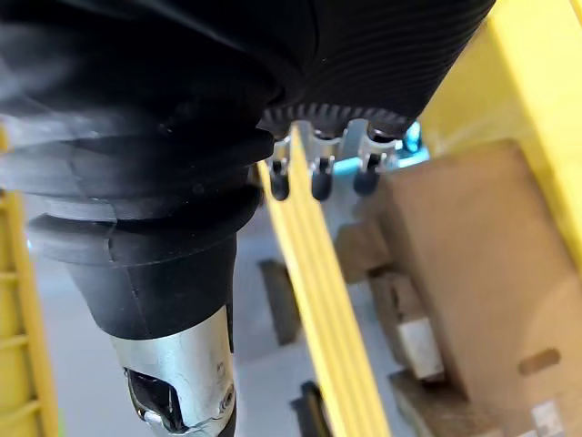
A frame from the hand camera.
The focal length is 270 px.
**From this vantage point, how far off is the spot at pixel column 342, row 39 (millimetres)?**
I'd estimate 62 millimetres.

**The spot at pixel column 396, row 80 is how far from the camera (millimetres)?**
Approximately 80 millimetres.

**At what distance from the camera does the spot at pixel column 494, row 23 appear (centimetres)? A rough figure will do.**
Estimated at 46 centimetres.

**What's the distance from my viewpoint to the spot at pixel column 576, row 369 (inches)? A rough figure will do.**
The camera is 17 inches from the spot at pixel column 576, row 369.

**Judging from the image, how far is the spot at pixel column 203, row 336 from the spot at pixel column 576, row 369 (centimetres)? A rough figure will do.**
62 centimetres or so.

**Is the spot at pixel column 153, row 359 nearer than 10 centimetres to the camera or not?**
Yes.

